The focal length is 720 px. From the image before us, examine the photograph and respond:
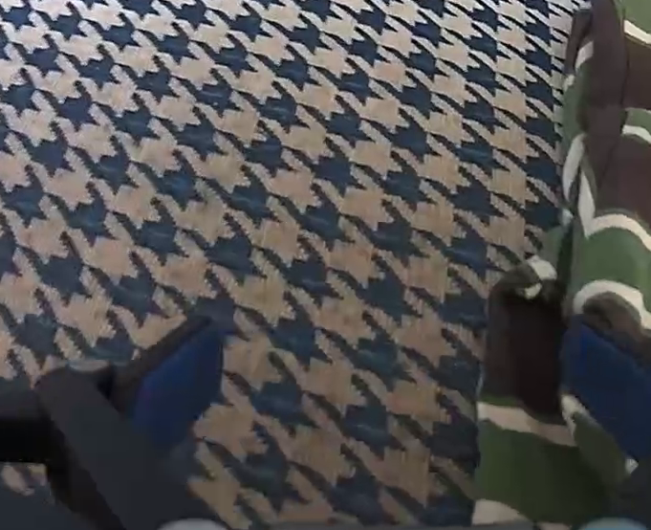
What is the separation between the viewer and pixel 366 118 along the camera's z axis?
0.262 meters

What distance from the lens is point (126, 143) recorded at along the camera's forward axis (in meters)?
0.243

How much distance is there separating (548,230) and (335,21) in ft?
0.434

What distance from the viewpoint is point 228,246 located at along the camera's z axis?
0.224m

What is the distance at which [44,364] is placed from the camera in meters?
0.193

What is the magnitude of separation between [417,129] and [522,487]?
139mm

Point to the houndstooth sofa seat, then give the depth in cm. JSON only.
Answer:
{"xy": [50, 95], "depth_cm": 25.1}

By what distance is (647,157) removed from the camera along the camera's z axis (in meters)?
0.226

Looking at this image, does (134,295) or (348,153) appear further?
(348,153)

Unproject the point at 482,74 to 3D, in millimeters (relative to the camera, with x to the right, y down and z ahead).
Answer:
(65, -78, 283)

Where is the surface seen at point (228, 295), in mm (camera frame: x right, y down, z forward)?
(-29, 9, 214)

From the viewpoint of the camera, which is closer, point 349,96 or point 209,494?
point 209,494

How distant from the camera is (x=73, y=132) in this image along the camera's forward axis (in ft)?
0.799

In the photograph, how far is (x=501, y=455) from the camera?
0.185 meters

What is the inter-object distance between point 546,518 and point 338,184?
12.9 cm

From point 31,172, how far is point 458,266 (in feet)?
0.486

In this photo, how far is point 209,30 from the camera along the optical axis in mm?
280

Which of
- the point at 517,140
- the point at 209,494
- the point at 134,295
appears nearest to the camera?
the point at 209,494
